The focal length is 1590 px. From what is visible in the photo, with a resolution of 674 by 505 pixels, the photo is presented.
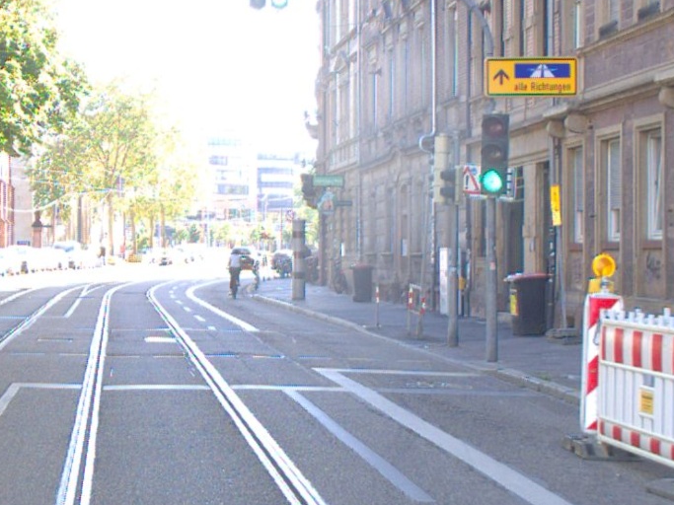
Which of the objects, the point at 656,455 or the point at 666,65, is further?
the point at 666,65

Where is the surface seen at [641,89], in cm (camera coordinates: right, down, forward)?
(449, -231, 2425)

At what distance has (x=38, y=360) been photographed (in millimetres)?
21425

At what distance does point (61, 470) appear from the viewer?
35.9ft

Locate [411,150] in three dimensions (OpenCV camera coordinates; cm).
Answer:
(190, -255, 4215)

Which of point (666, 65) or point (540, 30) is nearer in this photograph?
point (666, 65)

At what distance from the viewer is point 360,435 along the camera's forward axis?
43.5ft

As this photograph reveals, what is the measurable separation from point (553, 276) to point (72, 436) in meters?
16.9

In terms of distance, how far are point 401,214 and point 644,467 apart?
3284 cm

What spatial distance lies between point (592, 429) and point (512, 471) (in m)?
1.68

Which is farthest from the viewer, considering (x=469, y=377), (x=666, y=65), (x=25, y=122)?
(x=25, y=122)

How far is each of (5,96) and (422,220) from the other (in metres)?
24.3

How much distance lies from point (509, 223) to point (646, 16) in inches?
387

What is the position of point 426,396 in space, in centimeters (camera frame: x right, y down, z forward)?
(94, 146, 1705)

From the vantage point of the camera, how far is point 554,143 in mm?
28798

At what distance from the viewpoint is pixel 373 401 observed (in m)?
16.3

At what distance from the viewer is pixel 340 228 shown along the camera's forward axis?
188 ft

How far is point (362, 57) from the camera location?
51.7 meters

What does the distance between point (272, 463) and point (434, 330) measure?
19.4 metres

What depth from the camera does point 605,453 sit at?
41.3ft

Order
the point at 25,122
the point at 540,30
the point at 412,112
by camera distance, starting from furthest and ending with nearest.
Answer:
the point at 25,122 → the point at 412,112 → the point at 540,30

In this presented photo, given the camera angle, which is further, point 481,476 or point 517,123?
point 517,123

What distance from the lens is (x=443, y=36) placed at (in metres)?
39.0
